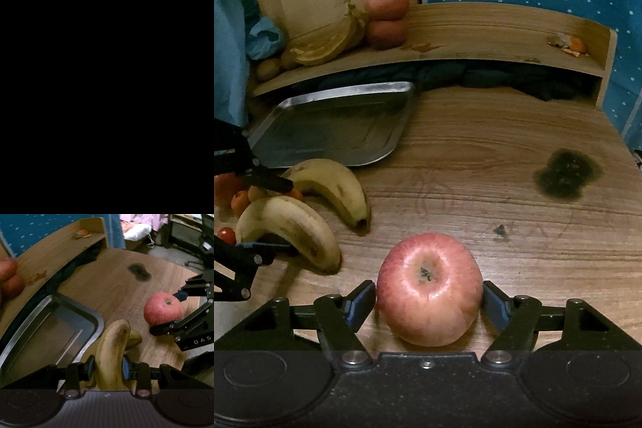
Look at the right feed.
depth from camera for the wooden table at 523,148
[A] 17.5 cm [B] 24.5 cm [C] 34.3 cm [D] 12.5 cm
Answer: B
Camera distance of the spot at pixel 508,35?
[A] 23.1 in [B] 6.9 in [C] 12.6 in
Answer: C
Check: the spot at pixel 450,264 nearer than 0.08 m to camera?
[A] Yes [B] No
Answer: B
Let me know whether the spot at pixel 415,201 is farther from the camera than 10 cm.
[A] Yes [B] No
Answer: A
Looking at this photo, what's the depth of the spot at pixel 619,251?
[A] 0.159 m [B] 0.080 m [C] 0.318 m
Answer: A
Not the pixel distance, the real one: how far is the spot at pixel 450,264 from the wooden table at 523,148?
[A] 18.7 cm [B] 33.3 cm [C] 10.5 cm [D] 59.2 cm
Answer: A
